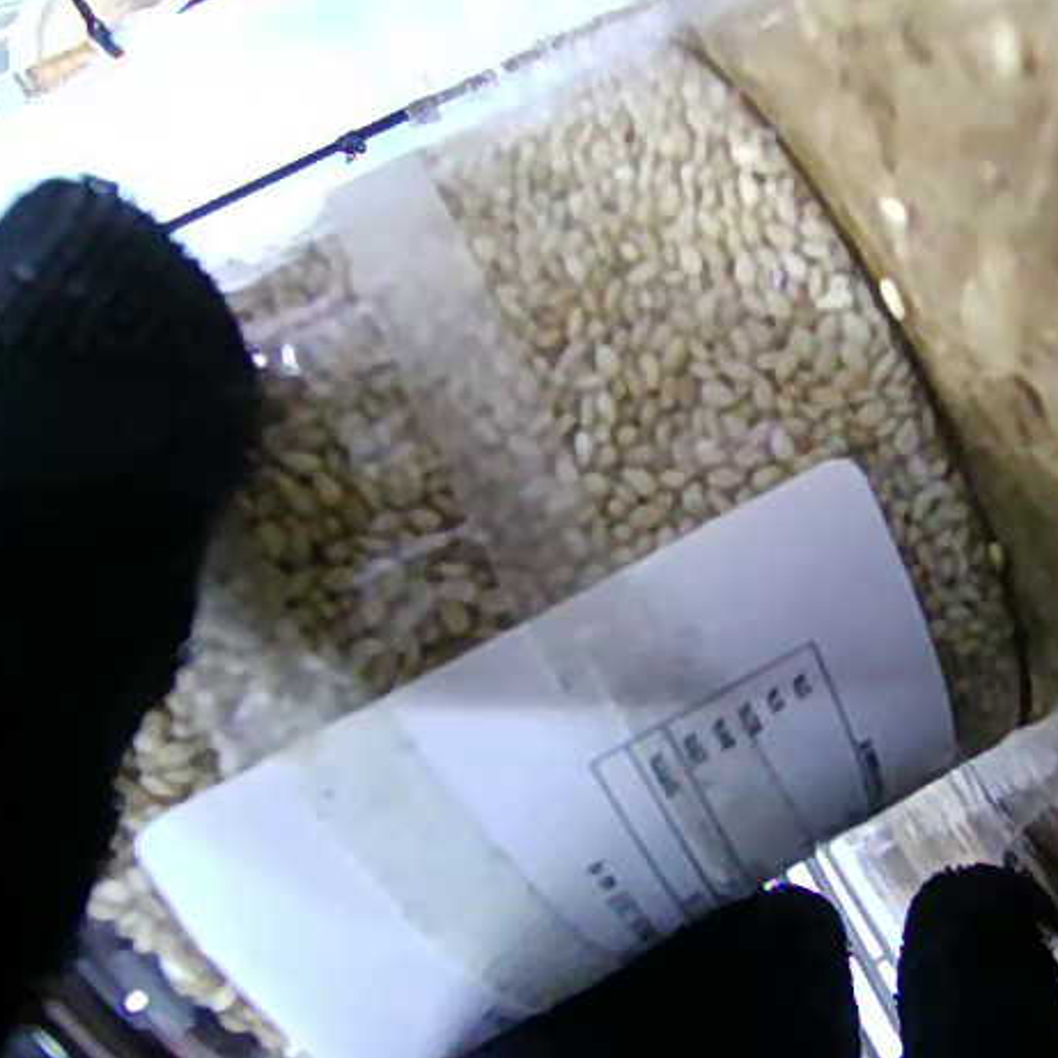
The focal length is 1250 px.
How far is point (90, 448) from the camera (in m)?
0.07
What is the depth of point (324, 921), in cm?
9.6
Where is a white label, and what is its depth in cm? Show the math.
Location: (597, 774)
Endpoints: (232, 977), (917, 608)
Apparent size = √((917 − 232)² + (977 − 608)²) = 778 px
Physical size ≈ 6.1 cm
Distance = focal length × physical size ÷ apparent size = 1250 × 6.1 ÷ 778 = 9.8 cm
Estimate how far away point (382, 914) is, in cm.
9.6
